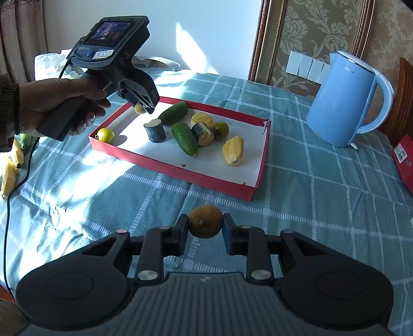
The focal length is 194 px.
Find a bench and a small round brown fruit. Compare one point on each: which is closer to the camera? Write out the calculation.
Bench: pixel (296, 186), depth: about 31.9 cm
Small round brown fruit: pixel (205, 221), depth: about 13.4 cm
Comparison: 13.4 < 31.9
Answer: small round brown fruit
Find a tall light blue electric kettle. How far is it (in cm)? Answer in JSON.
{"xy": [340, 101], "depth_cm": 35.4}
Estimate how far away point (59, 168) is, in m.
0.30
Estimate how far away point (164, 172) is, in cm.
30.6
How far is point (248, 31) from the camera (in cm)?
56.9
